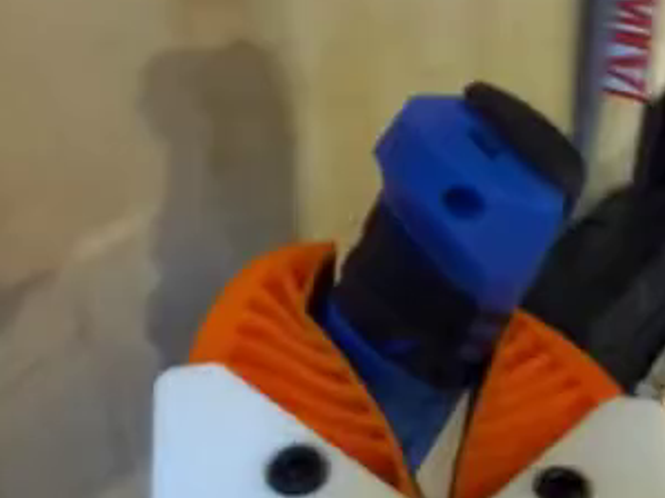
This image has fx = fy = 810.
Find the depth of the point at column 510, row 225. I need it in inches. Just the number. 5.5
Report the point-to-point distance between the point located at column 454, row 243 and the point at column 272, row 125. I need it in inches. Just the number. 4.0
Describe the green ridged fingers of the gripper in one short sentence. The gripper's ridged fingers are orange, not green.
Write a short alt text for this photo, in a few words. Orange gripper fingers around a blue and black object
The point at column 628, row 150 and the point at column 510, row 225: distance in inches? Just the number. 14.0
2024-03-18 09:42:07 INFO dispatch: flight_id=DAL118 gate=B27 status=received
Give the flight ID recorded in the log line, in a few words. DAL118
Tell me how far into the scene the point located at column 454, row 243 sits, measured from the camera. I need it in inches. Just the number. 5.5
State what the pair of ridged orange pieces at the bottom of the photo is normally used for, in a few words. Gripping and holding objects
